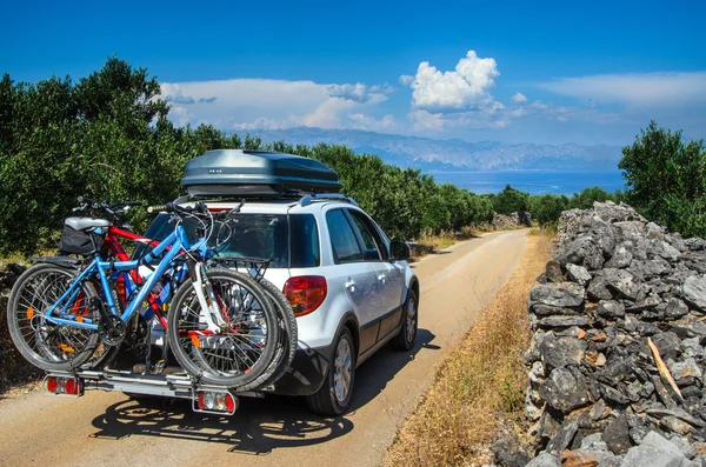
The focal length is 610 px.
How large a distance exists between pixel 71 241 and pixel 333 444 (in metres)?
2.81

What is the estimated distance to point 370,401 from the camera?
21.2 ft

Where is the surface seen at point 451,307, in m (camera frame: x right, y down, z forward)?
(2.03, 1.53, 12.54)

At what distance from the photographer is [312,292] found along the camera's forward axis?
17.2ft

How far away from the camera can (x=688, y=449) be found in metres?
3.64

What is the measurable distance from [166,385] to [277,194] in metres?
2.14

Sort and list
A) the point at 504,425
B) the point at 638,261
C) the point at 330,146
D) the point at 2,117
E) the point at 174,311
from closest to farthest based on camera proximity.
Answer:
the point at 174,311 < the point at 504,425 < the point at 638,261 < the point at 2,117 < the point at 330,146

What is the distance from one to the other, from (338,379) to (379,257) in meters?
2.08

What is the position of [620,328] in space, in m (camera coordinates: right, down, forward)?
(2.66, 0.95, 6.04)

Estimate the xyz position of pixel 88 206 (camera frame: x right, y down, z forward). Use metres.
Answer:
(-2.33, -0.24, 5.36)

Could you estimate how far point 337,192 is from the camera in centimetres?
804

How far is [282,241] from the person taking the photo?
17.7 ft

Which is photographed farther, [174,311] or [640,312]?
[640,312]

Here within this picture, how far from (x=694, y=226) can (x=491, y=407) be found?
9495 millimetres

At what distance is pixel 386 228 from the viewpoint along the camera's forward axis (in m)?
25.9

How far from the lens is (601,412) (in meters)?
4.86

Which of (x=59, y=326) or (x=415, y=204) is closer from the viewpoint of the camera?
(x=59, y=326)

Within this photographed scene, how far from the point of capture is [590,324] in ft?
20.6

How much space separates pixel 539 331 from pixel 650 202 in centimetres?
1146

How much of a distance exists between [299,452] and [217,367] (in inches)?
39.4

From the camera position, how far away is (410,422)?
5.79 meters

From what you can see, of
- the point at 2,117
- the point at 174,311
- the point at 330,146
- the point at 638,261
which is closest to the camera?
the point at 174,311
